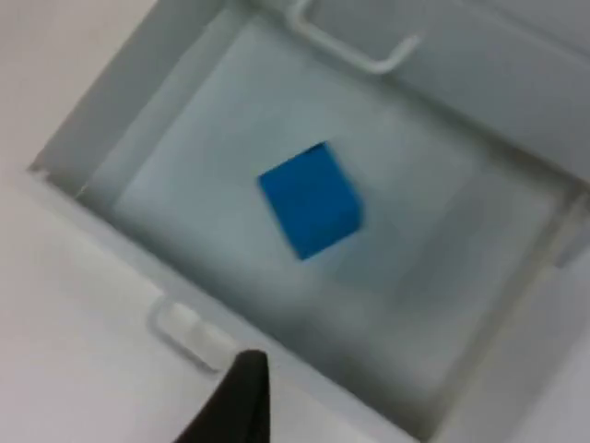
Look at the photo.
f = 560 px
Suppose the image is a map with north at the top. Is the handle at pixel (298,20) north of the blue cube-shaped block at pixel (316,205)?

Yes.

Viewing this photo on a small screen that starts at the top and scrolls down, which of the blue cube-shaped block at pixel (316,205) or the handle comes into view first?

The handle.

